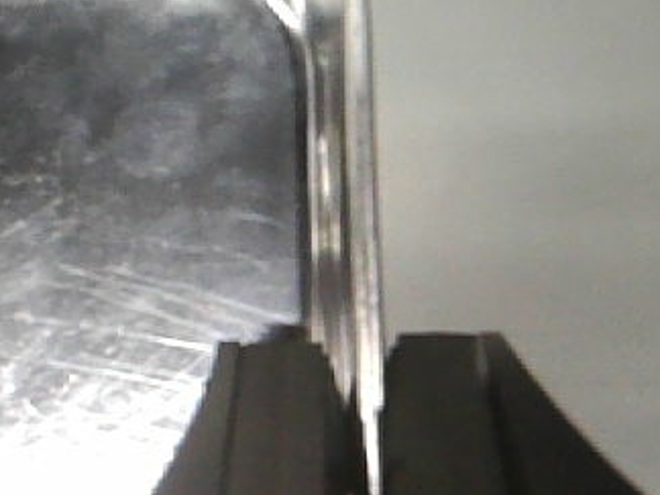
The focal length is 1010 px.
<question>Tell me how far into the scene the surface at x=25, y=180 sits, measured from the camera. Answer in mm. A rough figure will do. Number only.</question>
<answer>157</answer>
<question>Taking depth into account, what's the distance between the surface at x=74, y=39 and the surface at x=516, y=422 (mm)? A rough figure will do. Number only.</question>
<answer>98</answer>
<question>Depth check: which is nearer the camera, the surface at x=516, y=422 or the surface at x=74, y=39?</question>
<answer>surface at x=516, y=422</answer>
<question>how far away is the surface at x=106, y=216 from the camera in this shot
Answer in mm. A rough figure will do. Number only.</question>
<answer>156</answer>
